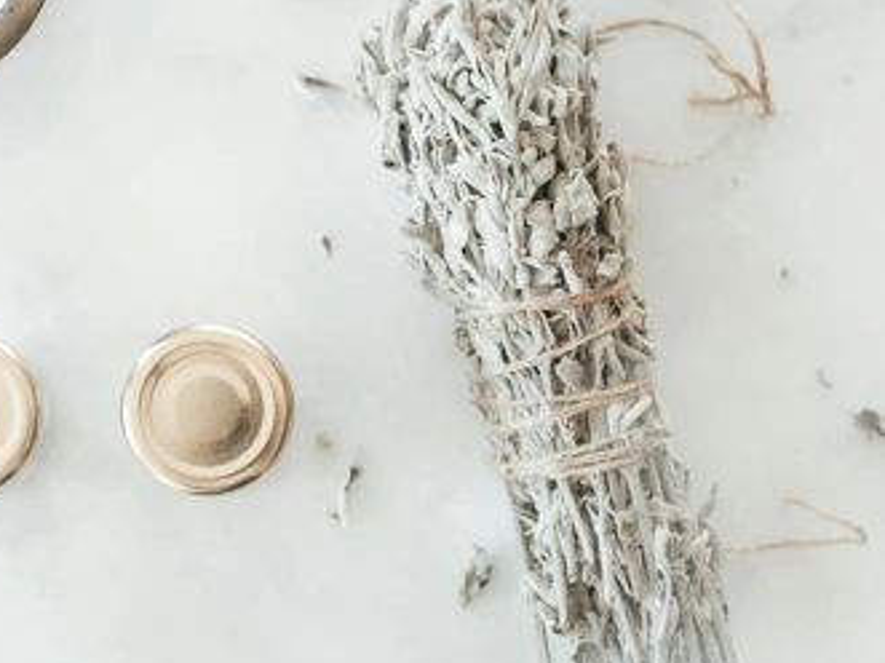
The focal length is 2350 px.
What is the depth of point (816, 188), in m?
0.573
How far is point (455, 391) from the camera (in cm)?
57.3
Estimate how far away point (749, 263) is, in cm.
57.2
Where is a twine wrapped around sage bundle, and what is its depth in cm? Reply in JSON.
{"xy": [549, 314], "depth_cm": 52.3}
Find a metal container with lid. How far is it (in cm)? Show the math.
Pixel: (207, 410)
Edge pixels: (129, 439), (287, 378)
Size in pixels = sqrt((287 - 129)^2 + (439 - 378)^2) = 169 px
True size ≈ 4.1 cm
Depth = focal length * true size / size in pixels = 2350 * 4.1 / 169 = 57.0 cm
